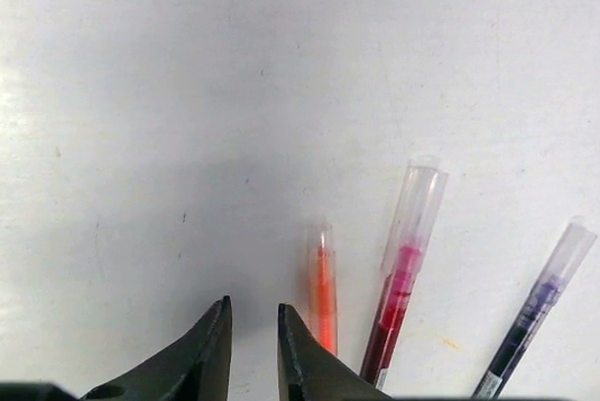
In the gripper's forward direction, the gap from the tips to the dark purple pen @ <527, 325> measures 0.03m.
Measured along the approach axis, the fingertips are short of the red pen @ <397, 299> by 0.02m.
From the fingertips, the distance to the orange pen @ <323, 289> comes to 0.03m.
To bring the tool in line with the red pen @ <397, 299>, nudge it right.
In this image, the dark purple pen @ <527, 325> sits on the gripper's right.
